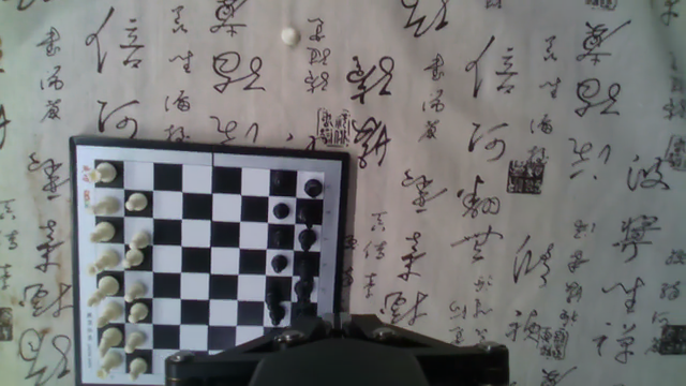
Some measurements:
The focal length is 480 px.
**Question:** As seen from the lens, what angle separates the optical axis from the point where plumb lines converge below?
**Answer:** ~11°

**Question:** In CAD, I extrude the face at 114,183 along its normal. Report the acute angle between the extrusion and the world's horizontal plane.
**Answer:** ~84°

